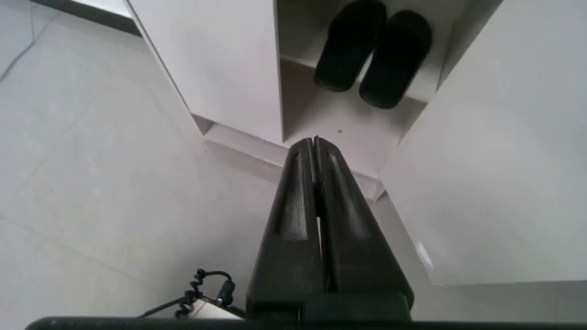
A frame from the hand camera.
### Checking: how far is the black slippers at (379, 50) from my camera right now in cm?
58.4

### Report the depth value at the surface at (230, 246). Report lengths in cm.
86.1

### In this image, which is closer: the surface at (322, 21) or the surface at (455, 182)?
surface at (455, 182)

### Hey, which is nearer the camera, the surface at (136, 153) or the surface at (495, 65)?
surface at (495, 65)

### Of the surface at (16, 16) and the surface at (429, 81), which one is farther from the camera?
surface at (16, 16)

